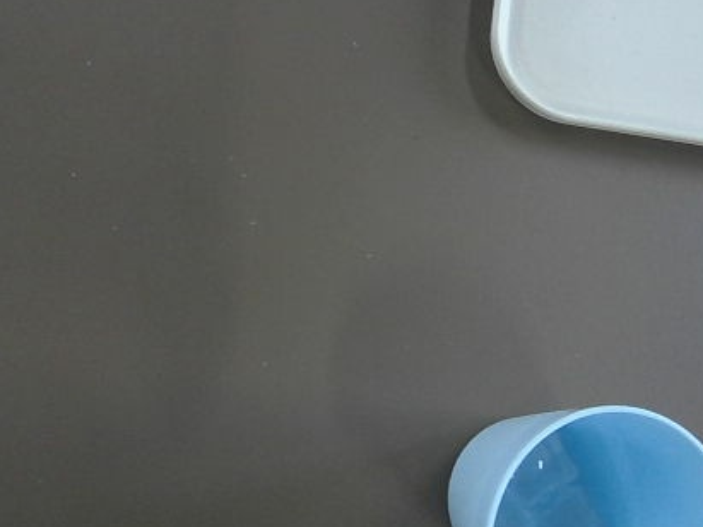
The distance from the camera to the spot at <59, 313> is 28.1 centimetres.
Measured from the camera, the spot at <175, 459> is 28.0 centimetres away.
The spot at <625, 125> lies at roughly 30.6 centimetres from the camera.
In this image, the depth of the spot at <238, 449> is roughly 28.3 centimetres.
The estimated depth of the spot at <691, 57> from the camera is 32.1 centimetres.
